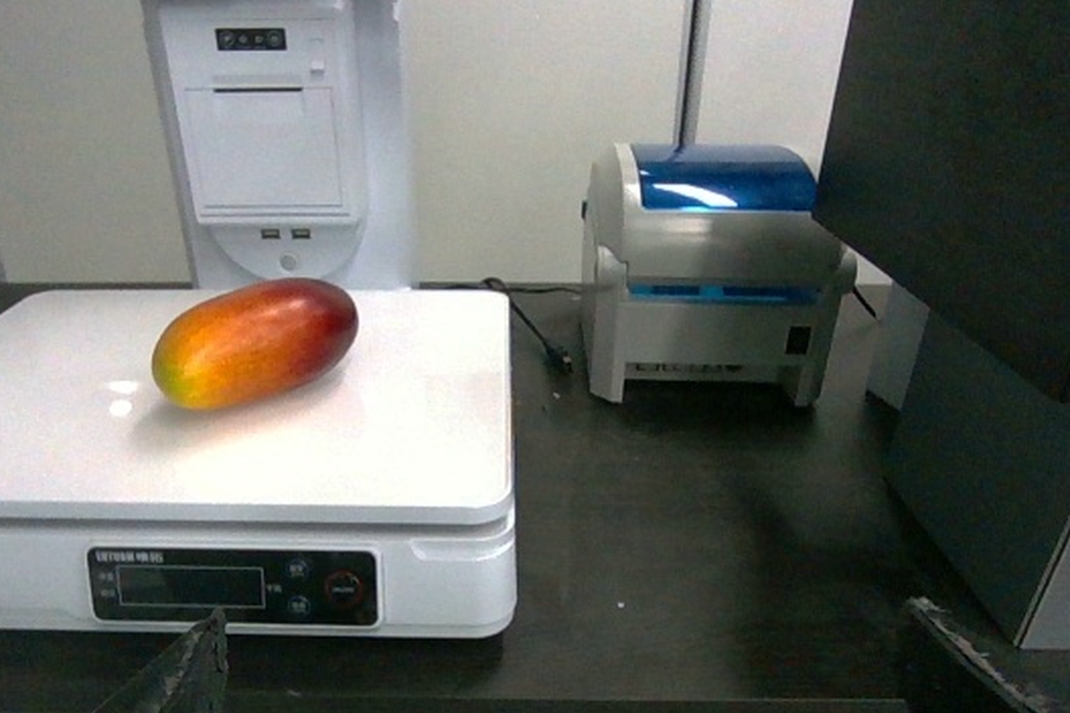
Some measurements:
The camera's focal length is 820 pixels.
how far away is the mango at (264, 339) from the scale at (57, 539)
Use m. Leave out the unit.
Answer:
0.136
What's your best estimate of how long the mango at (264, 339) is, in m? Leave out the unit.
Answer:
0.113
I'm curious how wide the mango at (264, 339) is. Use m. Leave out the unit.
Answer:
0.056
